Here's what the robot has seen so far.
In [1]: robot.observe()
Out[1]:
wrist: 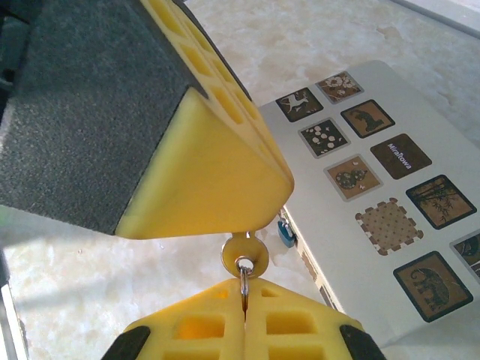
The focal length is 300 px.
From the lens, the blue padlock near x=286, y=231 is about 11.8 in away.
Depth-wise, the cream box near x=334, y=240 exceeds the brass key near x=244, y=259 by 5.8 in.
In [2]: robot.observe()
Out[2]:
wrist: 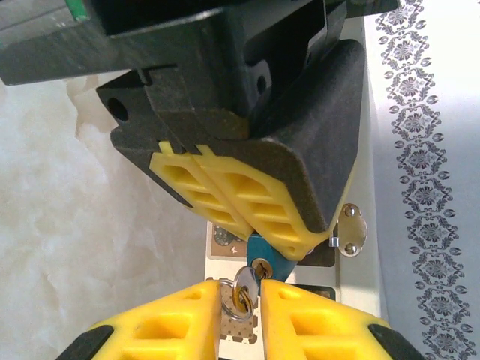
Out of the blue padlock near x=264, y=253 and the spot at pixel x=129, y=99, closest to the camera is the spot at pixel x=129, y=99.
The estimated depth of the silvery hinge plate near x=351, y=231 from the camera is 5.0 in.
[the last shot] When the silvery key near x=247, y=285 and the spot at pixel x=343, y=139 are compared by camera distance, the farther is the silvery key near x=247, y=285.
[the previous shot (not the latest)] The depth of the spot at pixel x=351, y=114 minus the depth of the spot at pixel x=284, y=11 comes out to -9.6 in.
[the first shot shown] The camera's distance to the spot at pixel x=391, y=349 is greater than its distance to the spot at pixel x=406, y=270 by 1.9 in.
